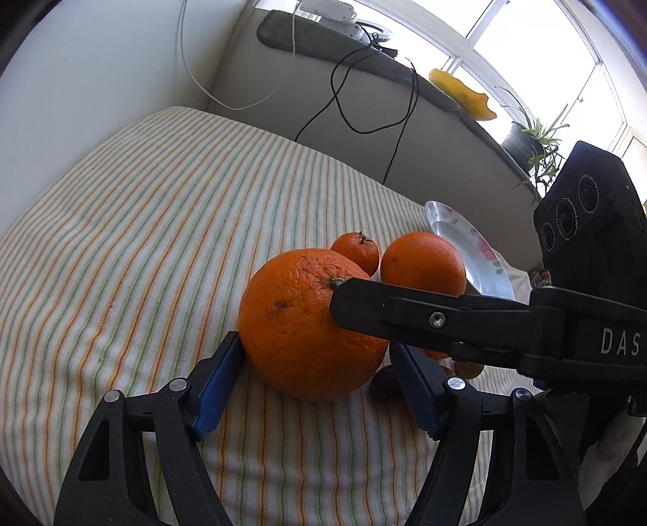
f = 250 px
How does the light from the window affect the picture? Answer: The window is very bright and its panes look washed out to white.
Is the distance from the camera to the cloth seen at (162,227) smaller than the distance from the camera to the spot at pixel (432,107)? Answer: yes
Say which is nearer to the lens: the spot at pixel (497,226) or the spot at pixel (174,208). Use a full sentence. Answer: Out of the spot at pixel (497,226) and the spot at pixel (174,208), closest to the camera is the spot at pixel (174,208).
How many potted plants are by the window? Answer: One
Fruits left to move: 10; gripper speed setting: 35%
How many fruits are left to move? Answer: 10 fruits
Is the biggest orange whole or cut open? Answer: Whole
